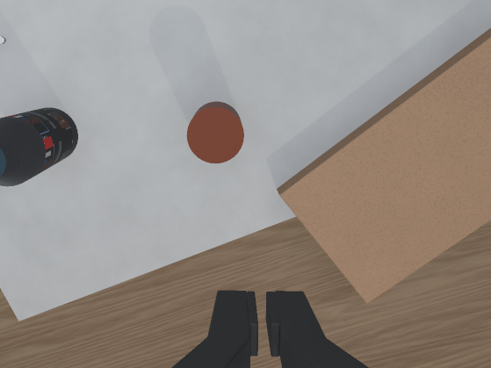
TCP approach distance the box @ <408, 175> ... 26.4 cm.
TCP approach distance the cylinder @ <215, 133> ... 22.9 cm.
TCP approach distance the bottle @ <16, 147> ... 17.6 cm.
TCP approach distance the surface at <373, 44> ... 28.6 cm.
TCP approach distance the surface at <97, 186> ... 28.4 cm.
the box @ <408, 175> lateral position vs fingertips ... Right 15.7 cm.
